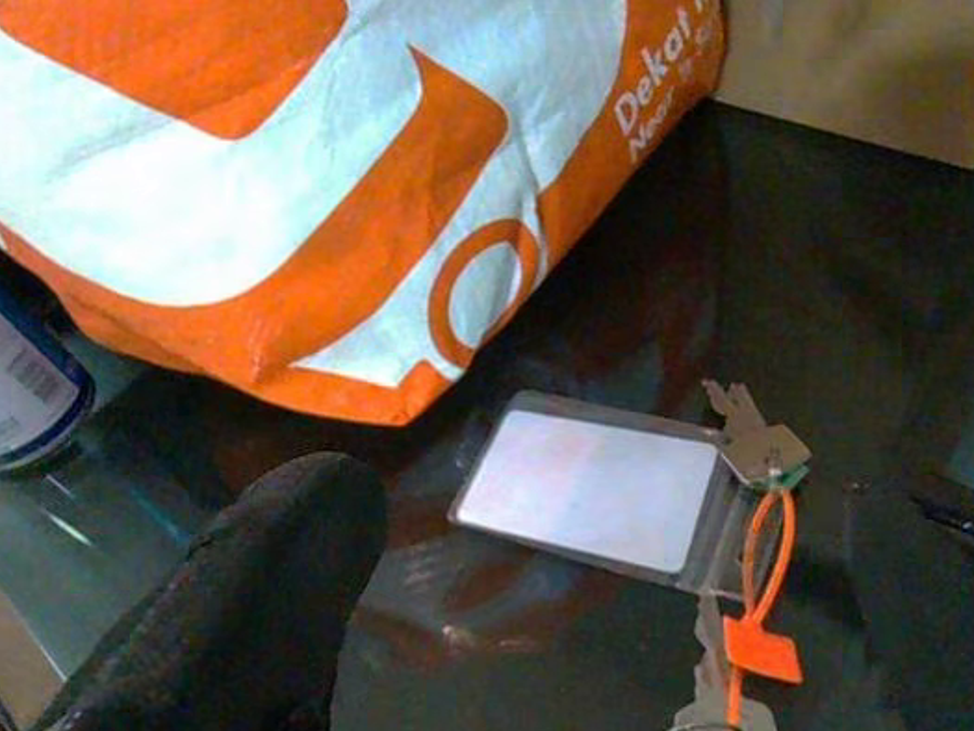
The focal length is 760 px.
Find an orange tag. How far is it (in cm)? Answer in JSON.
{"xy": [761, 654], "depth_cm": 21.5}
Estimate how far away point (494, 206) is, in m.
0.268
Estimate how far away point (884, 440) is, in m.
0.256
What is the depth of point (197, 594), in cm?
6.5
